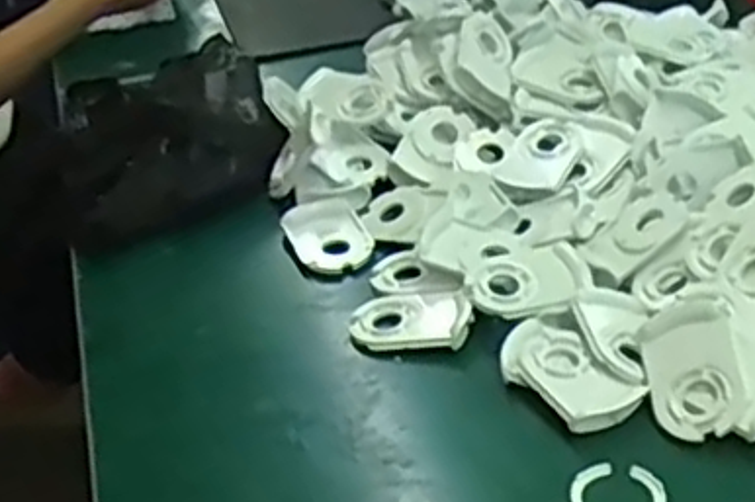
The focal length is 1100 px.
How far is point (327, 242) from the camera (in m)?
0.840
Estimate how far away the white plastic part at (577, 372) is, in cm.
68.5
